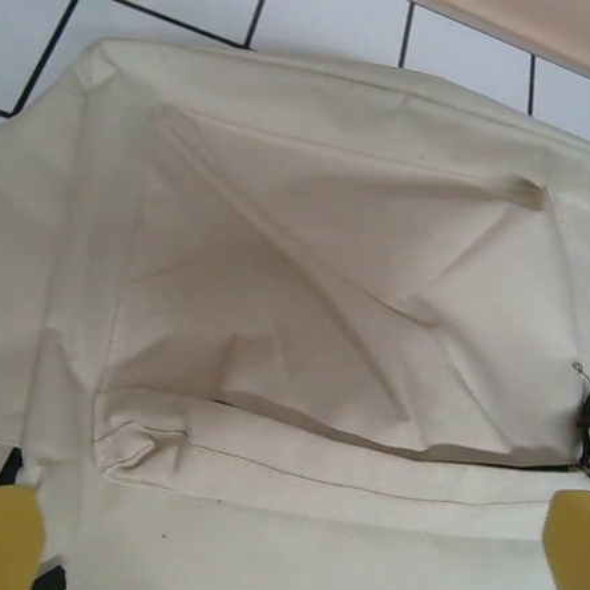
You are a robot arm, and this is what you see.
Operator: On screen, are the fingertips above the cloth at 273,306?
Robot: no
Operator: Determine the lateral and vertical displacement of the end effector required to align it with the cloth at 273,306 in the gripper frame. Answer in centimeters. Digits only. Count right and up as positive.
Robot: [-1.0, -4.0]
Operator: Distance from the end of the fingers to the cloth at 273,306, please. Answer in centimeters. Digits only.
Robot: 18.0
